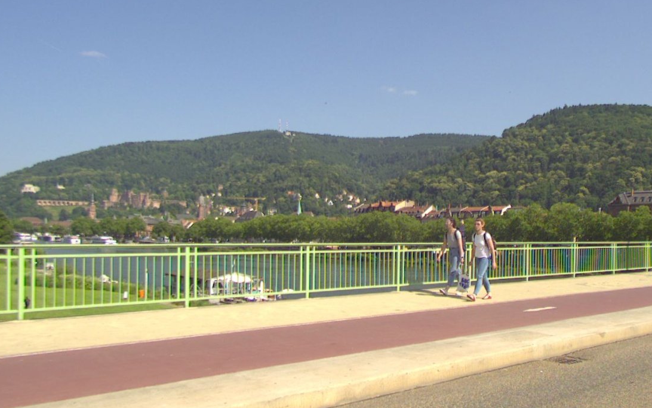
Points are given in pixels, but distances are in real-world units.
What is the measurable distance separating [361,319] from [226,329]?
205 centimetres

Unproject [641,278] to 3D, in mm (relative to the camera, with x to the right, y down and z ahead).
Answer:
(9183, 2076, 16544)

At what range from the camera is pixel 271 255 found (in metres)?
11.1

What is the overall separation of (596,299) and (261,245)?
22.1 ft

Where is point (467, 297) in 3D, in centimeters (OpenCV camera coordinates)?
(284, 181, 1164)

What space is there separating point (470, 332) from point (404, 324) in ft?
3.40

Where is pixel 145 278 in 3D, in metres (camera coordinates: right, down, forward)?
(-2.88, 1.16, 9.72)

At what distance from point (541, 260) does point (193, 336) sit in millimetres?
11736

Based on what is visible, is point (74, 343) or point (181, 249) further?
point (181, 249)

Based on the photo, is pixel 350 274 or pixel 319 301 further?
pixel 350 274

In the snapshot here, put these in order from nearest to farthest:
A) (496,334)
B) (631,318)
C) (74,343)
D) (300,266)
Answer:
(74,343) → (496,334) → (631,318) → (300,266)

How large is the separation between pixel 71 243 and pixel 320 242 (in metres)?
4.54

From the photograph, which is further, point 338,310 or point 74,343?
point 338,310

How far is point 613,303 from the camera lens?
431 inches

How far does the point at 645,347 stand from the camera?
7798 millimetres

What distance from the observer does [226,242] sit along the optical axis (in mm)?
10490

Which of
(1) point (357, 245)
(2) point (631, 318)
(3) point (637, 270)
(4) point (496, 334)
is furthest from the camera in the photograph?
(3) point (637, 270)

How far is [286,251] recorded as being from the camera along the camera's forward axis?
1127 cm

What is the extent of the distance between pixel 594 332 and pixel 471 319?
1772mm

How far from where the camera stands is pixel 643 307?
34.1 ft

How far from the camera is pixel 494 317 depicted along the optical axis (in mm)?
9060

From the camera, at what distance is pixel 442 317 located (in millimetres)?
9098

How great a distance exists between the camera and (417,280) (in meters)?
13.4
